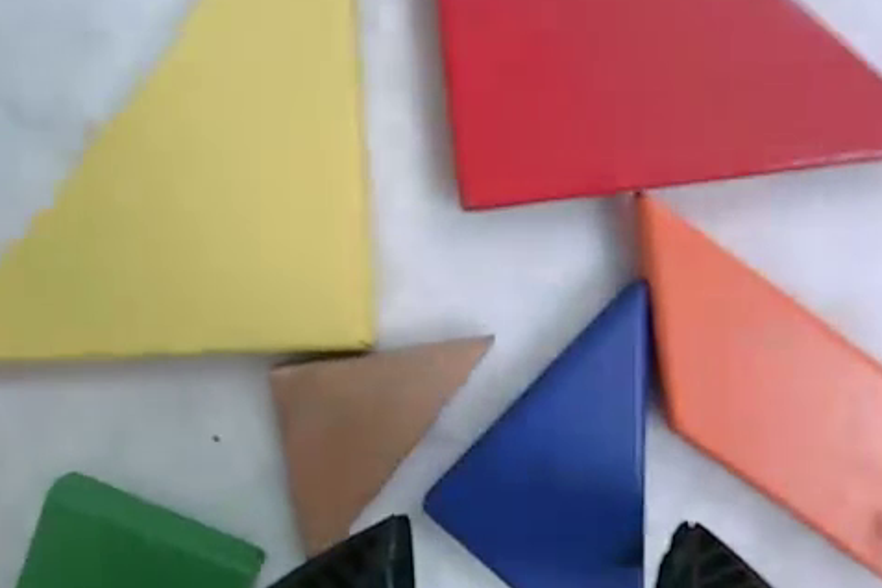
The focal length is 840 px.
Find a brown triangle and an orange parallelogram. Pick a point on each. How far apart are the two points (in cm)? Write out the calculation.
Brown triangle: at (365, 428), depth ≈ 13.3 cm
Orange parallelogram: at (781, 396), depth ≈ 12.4 cm
Difference across the image ≈ 6.2 cm
Depth difference = 13.3 − 12.4 = 0.9 cm
Straight-line distance = √(difference across the image² + depth difference²) = √(6.2² + 0.9²) = 6.3 cm
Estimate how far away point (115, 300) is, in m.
0.129
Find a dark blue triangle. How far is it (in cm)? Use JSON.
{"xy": [566, 490], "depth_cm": 13.1}
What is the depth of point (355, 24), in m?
0.122
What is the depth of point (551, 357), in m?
0.131
